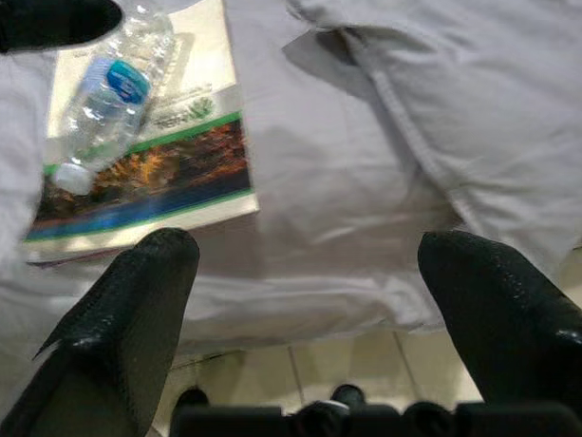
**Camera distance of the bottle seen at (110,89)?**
323 mm

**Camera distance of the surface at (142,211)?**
317 mm

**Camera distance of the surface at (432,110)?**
281 mm

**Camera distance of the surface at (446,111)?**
277 mm

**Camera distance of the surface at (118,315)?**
62 mm

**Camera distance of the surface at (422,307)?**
420 mm

